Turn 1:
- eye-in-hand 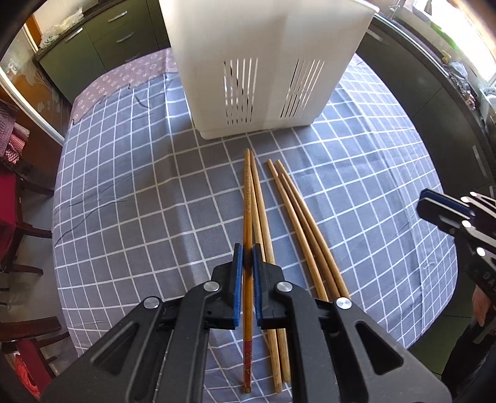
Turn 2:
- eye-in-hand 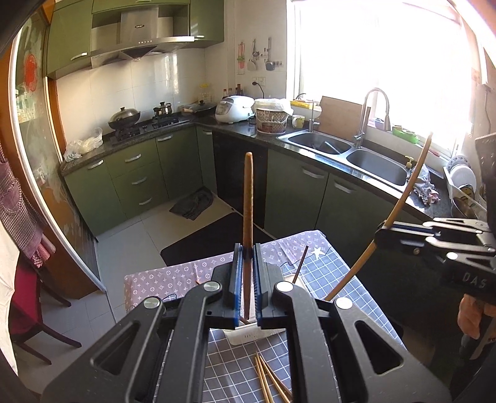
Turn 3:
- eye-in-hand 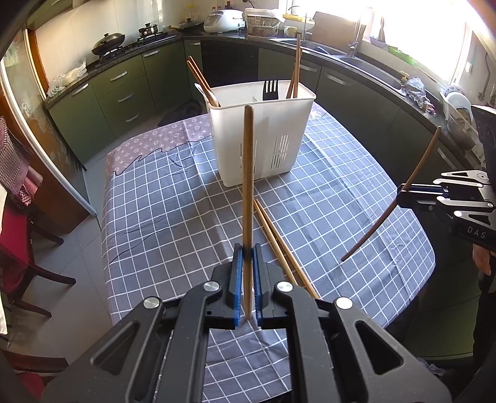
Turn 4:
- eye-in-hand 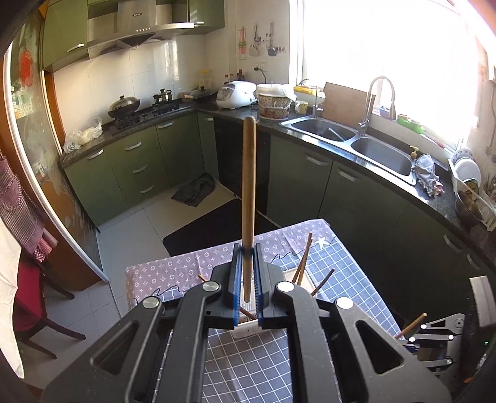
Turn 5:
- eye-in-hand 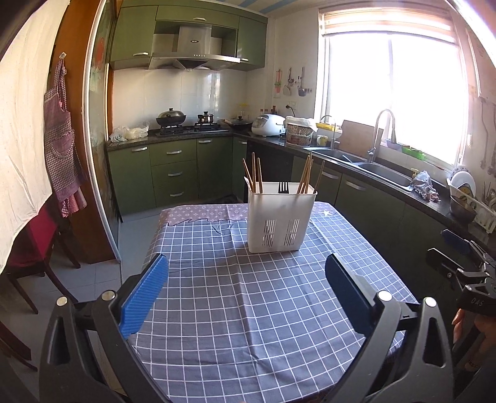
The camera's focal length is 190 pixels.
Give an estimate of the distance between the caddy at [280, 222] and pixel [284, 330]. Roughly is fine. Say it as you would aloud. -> Twenty-two centimetres
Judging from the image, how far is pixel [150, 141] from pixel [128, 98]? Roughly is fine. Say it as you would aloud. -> Seventy-five centimetres
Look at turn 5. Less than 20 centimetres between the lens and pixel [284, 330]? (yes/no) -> No
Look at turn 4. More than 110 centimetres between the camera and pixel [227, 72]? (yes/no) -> Yes
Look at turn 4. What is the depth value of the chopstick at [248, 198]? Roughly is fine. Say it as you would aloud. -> Eleven centimetres
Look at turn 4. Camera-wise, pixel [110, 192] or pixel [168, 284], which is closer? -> Pixel [168, 284]
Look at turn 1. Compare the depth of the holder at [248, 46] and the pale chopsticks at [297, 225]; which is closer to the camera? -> The holder
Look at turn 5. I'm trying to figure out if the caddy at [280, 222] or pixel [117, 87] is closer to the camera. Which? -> The caddy at [280, 222]
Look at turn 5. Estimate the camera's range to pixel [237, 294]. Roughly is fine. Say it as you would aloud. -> Thirty-three centimetres
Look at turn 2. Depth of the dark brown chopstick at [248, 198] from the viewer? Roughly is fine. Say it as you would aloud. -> Twelve centimetres
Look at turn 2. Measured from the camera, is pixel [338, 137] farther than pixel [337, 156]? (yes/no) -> Yes
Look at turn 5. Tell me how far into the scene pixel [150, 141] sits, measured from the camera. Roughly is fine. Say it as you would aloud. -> One hundred fifty-one centimetres
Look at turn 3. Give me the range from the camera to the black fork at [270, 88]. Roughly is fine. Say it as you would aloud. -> Twenty-five centimetres
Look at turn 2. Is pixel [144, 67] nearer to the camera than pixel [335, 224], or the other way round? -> Pixel [335, 224]
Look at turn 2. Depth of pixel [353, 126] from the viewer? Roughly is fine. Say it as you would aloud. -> One hundred six centimetres
